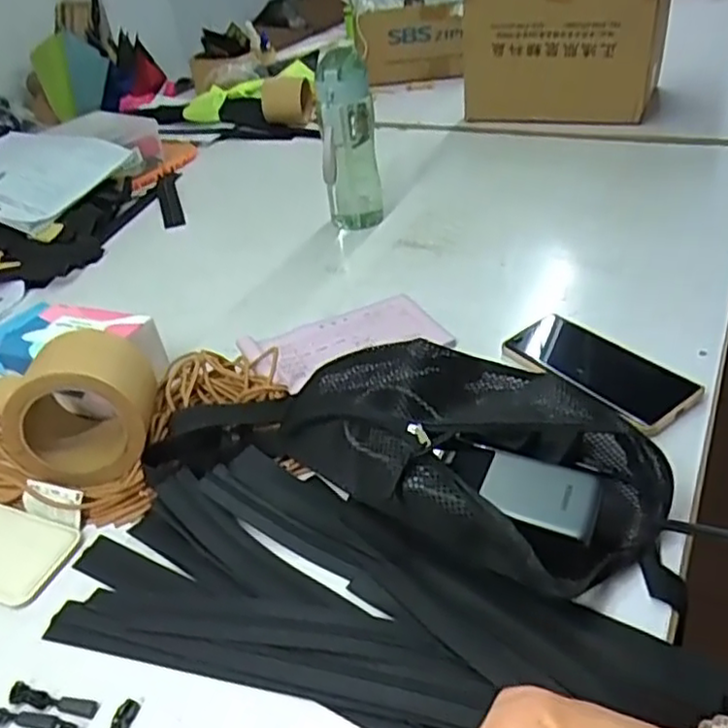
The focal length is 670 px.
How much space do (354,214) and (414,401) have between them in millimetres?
419

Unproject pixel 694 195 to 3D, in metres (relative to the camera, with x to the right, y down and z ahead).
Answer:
(0.511, -0.260, 1.037)

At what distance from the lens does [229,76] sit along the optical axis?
1324 mm

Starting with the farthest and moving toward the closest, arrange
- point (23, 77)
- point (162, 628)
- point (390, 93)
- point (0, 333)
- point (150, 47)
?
point (150, 47) → point (23, 77) → point (390, 93) → point (0, 333) → point (162, 628)

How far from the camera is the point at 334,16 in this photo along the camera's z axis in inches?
103.50

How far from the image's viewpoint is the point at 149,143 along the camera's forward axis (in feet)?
3.560

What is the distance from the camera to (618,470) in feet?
1.668

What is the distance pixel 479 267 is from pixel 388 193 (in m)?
0.512

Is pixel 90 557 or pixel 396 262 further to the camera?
pixel 396 262

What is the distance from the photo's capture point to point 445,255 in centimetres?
78.7

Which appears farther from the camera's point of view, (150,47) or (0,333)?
(150,47)

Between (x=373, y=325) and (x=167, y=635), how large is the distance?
14.00 inches

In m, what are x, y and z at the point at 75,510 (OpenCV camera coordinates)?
(-0.220, 0.112, 0.507)

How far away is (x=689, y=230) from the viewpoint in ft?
3.562

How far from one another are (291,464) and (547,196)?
730 mm

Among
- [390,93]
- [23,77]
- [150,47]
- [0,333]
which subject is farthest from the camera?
[150,47]

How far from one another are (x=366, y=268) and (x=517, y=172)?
0.398 m

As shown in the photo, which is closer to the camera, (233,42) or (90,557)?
(90,557)

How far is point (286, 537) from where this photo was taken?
1.582 feet

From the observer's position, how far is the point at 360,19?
1332mm

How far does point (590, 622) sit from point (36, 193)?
2.914 feet

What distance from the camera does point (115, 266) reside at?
2.880 feet

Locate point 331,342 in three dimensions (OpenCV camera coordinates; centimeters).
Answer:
(-3.2, -2.2, 66.6)
